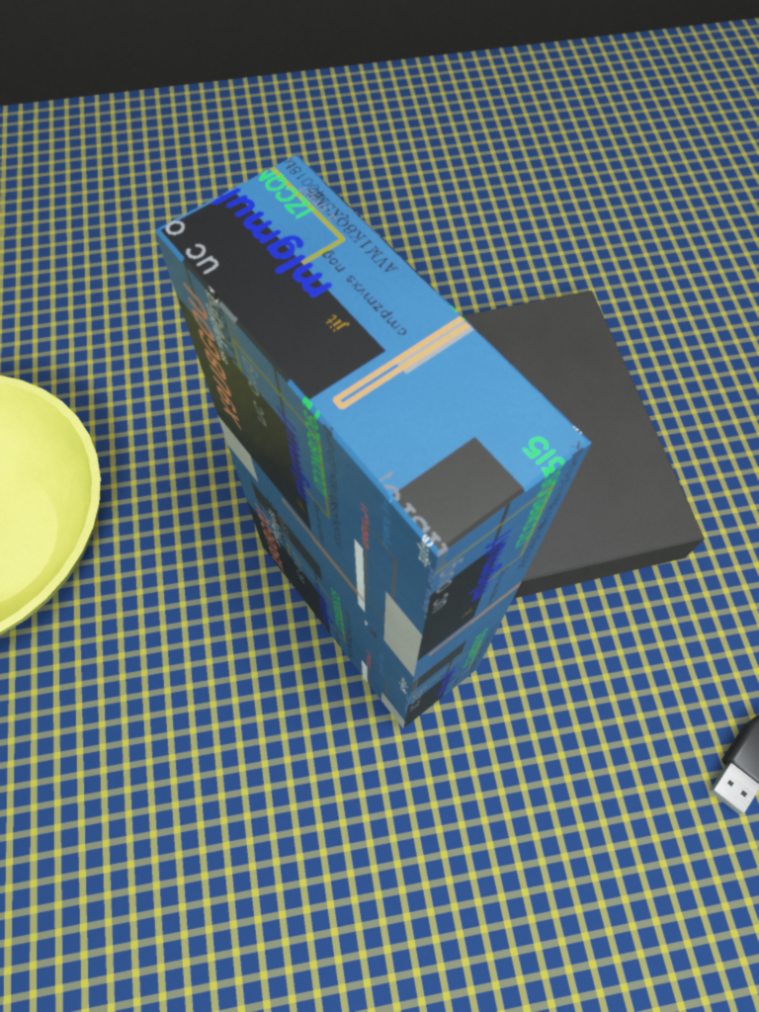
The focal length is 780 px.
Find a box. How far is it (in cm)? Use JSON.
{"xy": [368, 429], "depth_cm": 14.1}
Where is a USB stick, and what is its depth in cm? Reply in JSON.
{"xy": [740, 769], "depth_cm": 27.6}
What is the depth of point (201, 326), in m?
0.177
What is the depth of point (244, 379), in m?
0.172
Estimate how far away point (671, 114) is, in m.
0.427
